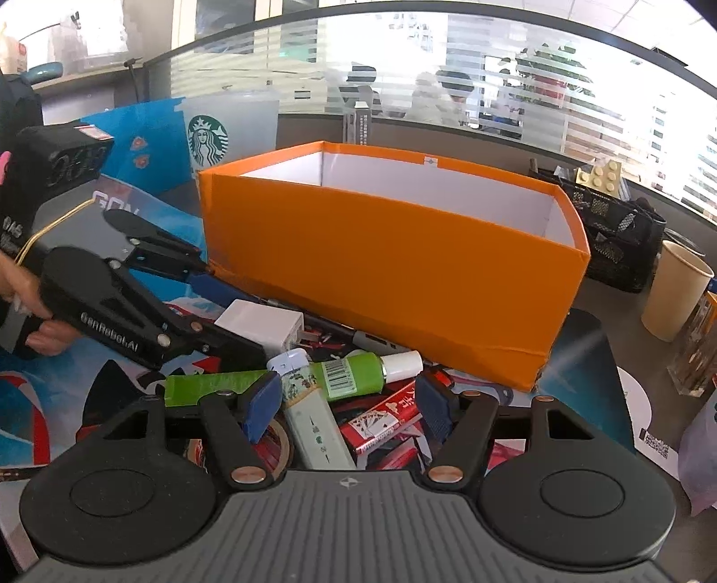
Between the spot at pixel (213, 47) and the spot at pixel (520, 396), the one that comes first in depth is the spot at pixel (520, 396).
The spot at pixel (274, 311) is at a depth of 22.5 cm.
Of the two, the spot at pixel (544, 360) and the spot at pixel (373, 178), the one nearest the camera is the spot at pixel (544, 360).
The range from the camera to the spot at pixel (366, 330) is 22.7 cm.
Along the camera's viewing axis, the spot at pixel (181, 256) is 22.8 cm out.
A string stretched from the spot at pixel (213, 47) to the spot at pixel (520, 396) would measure 87.9 cm.
